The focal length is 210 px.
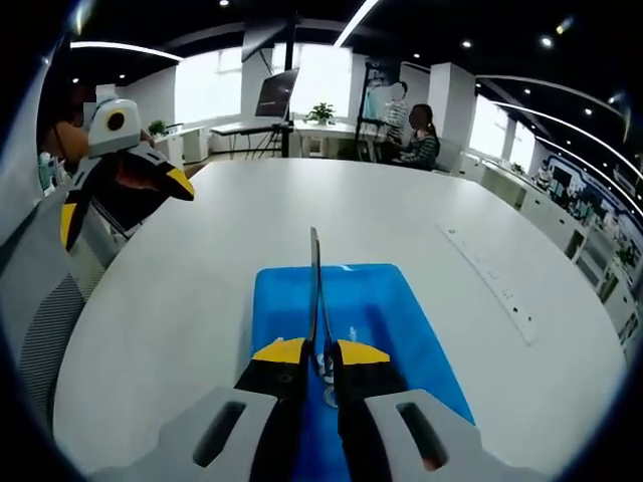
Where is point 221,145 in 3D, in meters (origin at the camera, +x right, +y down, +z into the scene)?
(-2.156, -2.143, 3.810)

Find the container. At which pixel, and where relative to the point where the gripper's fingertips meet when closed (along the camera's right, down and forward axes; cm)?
[393,301], offset (5.9, -1.2, 5.1)

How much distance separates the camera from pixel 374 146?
205.6 cm

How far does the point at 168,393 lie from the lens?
0.105 m

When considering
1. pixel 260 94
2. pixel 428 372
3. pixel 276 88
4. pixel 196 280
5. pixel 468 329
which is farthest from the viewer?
pixel 260 94

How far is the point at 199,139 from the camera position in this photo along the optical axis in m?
3.185

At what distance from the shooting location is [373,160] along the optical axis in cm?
212.5

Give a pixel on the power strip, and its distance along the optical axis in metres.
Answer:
(491, 280), 0.247 metres

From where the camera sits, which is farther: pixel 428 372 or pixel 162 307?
pixel 162 307

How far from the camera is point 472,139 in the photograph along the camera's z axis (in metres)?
3.446

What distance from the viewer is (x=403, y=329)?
0.513ft

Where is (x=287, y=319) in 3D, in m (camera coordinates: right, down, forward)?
(-0.032, 0.068, 0.184)

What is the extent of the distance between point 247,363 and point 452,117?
4.432 meters

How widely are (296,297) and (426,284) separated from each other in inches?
6.36

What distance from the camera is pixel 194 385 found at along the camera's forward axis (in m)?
0.119

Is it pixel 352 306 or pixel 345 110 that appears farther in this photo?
pixel 345 110

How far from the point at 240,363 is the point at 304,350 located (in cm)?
8.7

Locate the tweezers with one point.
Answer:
[314, 287]

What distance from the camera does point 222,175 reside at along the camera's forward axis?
52.0cm

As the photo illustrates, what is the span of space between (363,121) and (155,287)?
1883 millimetres
